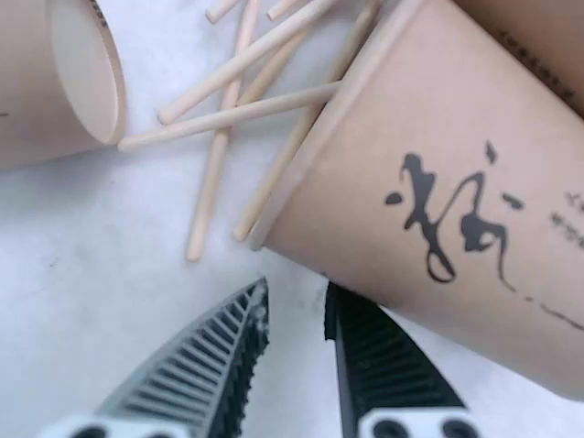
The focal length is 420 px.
From the viewpoint of this photo, point x=286, y=131 is sixteen centimetres away.
Ranking point x=290, y=419 and point x=459, y=180 by depth, the farther comes out as point x=290, y=419.
The printed cup at x=438, y=181 sits nine centimetres from the camera.
The image puts point x=517, y=312 at a depth of ten centimetres.
Along the camera's viewing axis, point x=21, y=313 is sixteen centimetres out.
The depth at point x=216, y=248 is sixteen centimetres.
The range from the camera to point x=294, y=191 is nine centimetres.
Straight-line distance, point x=290, y=419 to the printed cup at x=438, y=181: twelve centimetres.
